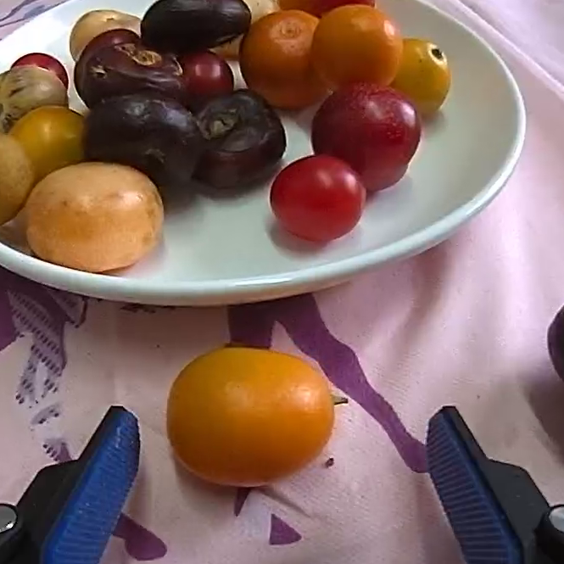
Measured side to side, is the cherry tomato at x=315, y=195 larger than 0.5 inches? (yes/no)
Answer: yes
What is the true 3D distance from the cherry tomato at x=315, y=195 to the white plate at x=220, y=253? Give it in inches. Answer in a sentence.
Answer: The direct distance between the cherry tomato at x=315, y=195 and the white plate at x=220, y=253 works out to 1.5 inches.
